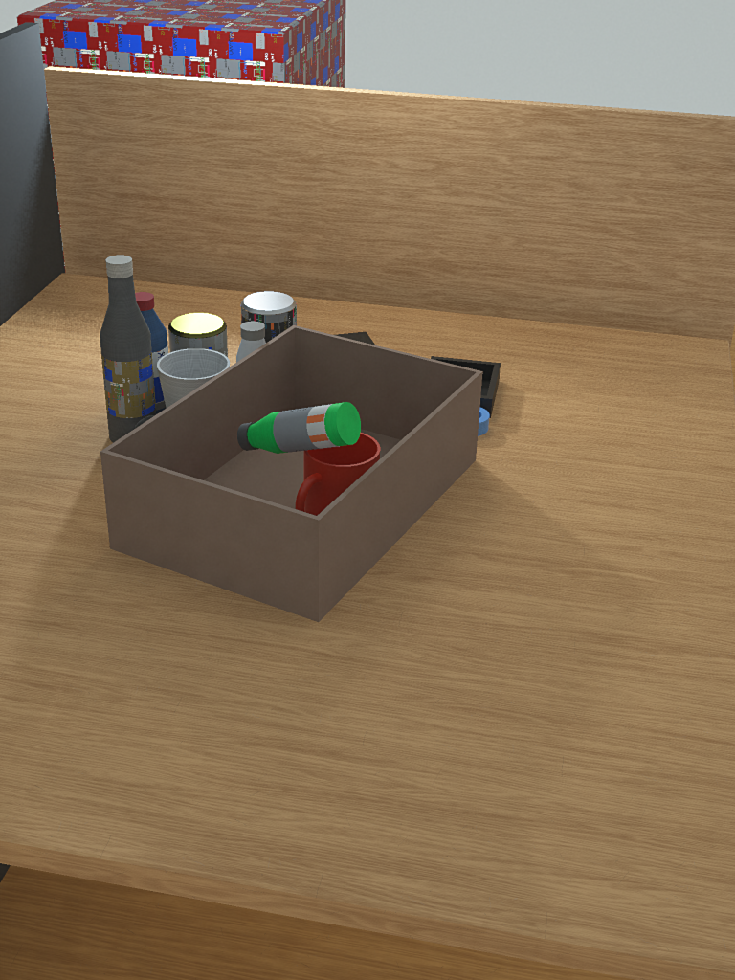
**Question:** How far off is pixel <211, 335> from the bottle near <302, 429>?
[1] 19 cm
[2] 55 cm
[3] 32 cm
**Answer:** 3

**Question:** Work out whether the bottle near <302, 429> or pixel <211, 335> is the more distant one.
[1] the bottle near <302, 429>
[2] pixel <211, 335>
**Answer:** 2

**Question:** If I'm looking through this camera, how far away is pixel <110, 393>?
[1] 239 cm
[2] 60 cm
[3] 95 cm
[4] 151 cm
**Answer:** 4

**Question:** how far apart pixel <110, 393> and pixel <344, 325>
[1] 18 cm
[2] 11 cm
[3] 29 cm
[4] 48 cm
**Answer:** 4

